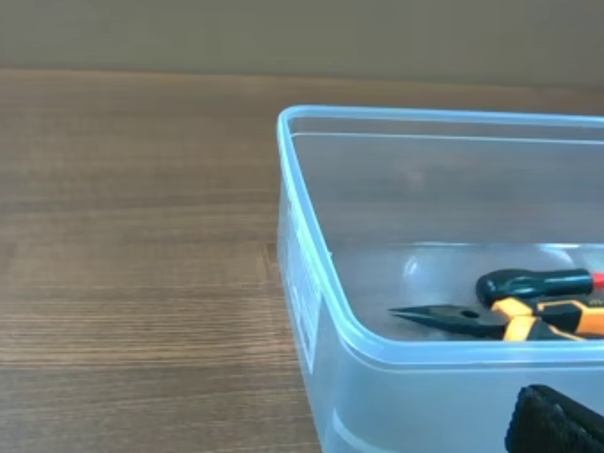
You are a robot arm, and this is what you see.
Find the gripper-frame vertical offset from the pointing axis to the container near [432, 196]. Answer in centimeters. 8.4 cm down
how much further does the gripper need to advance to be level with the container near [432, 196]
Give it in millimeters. 267 mm
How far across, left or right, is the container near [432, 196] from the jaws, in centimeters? 12.2 cm to the right
